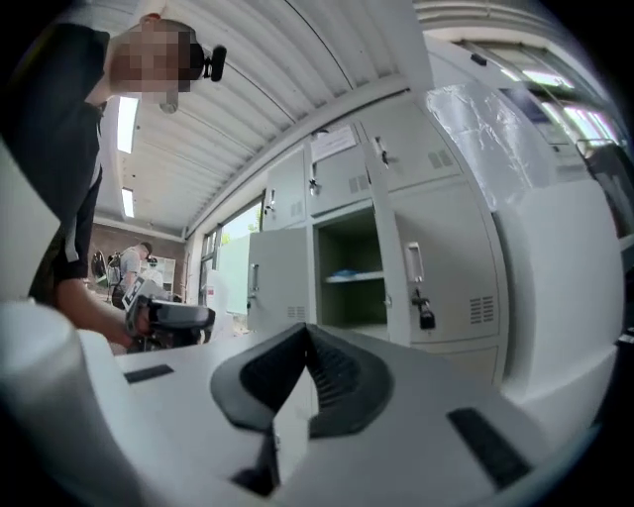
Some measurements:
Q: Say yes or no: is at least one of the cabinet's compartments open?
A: Yes
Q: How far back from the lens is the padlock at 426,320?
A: 16.9 centimetres
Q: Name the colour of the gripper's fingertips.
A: Black
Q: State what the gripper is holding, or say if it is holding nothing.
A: Nothing
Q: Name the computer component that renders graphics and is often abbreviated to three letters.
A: The GPU (graphics processing unit)
